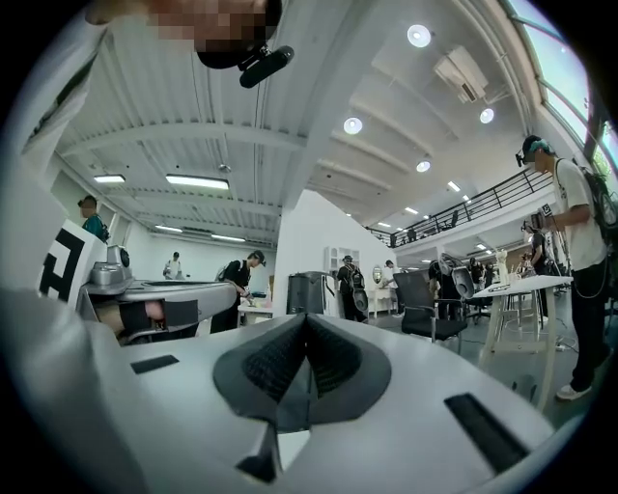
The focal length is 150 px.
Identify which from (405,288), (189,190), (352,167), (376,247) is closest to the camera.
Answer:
(405,288)

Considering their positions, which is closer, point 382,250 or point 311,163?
point 311,163

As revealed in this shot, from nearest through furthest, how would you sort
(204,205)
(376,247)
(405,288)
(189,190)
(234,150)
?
(405,288), (234,150), (189,190), (204,205), (376,247)

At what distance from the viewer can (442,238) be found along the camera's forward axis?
12.971 ft

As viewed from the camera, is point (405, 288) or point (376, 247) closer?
point (405, 288)

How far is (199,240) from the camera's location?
14.031 ft

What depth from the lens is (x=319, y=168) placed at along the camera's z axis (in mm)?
5286

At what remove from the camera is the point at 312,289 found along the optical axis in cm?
214.0

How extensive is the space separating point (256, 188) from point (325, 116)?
1.909 meters

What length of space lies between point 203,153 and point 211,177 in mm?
548

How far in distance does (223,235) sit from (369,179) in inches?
234.73

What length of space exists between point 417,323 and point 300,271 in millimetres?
2290

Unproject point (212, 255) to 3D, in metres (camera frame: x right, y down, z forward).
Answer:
(-3.230, 0.369, 4.342)

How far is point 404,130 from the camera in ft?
11.174

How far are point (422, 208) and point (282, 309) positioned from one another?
6417mm

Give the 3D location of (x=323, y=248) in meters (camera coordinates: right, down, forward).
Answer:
(0.341, 0.103, 3.486)

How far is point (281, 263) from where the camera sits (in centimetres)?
269.4

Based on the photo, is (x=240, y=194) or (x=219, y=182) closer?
(x=219, y=182)

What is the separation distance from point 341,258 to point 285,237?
5.127 feet

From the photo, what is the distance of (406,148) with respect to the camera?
3995 mm

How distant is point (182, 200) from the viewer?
2675 mm

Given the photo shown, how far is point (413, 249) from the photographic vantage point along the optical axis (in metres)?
4.857

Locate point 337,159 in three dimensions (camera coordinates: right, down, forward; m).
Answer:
(1.017, -3.112, 4.879)
